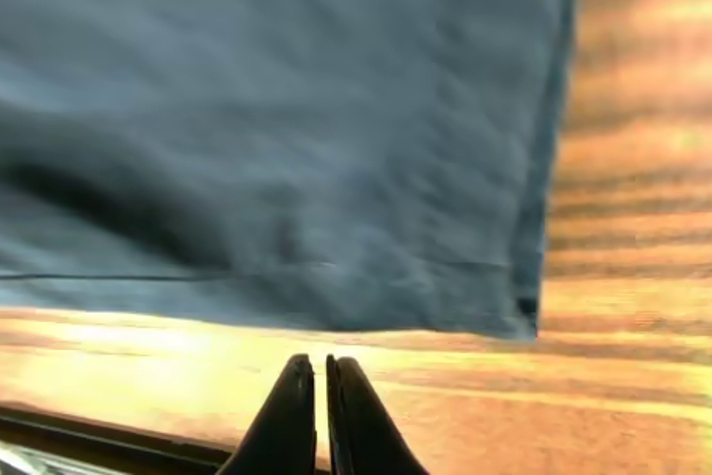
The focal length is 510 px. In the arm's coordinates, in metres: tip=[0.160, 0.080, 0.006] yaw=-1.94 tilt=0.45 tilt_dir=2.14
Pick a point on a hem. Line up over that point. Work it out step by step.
Hem: pixel (367, 300)
Spot straight below the gripper: (357, 289)
Gap right in the picture ≈ 0.002 m
Gap up in the picture ≈ -0.003 m
Picture right, in the arm's axes = (cos(yaw), sin(yaw)) = (cos(-1.94), sin(-1.94)) = (-0.361, -0.933)
Picture up, in the arm's axes = (-sin(yaw), cos(yaw)) = (0.933, -0.361)
Move = gap right × picture right + gap up × picture up = 0.002 × (-0.361, -0.933) + (-0.003) × (0.933, -0.361) = (-0.004, -0.001) m
New position = tip + move = (0.160, 0.080) + (-0.004, -0.001) = (0.156, 0.079) m
Length of the move = √((-0.004)² + (-0.001)²) = 0.004 m
Lined up already (within 0.02 m)? 0.004 < 0.02, so yes
